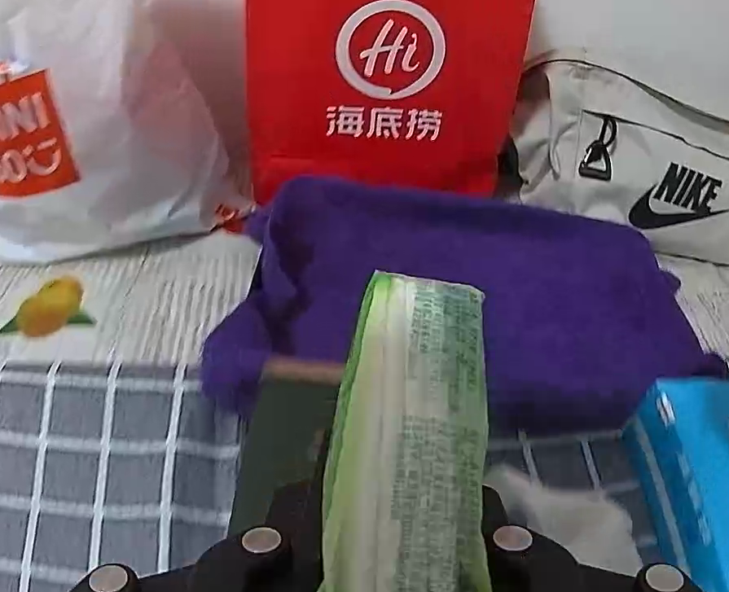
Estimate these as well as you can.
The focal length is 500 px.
[request] camera to point 101,403 distance pls
Give it in mm. No need to be exact.
[reply] 265
[request] Can you tell me whether point 656,136 or point 443,361 is closer to the camera?
[reply] point 443,361
[request] Estimate the camera's range to point 265,376. Give it in mm. No need to be exact.
[reply] 239
[request] Please tell me whether point 704,289 or point 73,547 is farther from the camera.
[reply] point 704,289
